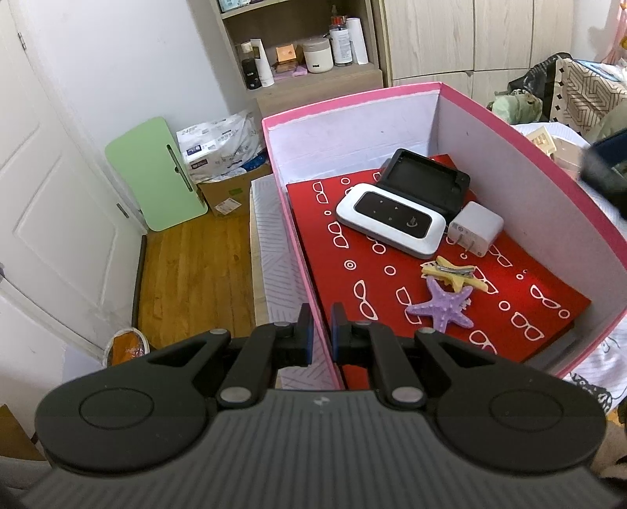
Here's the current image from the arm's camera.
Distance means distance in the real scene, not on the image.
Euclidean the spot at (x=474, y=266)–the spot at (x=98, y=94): 157.4 centimeters.
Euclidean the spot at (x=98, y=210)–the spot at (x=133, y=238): 29.3 centimeters.
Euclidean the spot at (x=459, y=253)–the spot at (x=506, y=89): 128.3 centimeters.
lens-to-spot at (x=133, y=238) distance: 140.5 centimeters.
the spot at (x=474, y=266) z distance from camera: 22.3 centimeters.
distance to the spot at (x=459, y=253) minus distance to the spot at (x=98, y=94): -72.5 centimeters.
